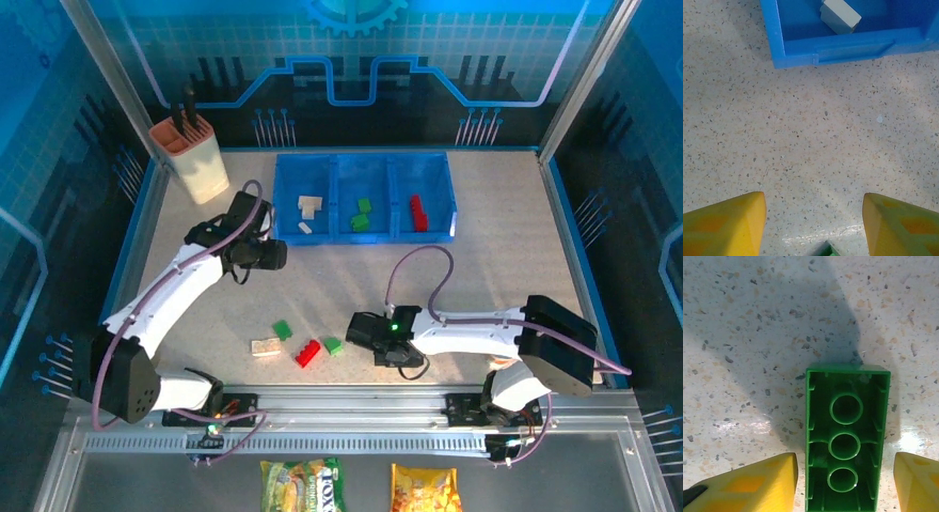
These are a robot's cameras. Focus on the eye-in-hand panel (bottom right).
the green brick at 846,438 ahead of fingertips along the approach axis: 5 millimeters
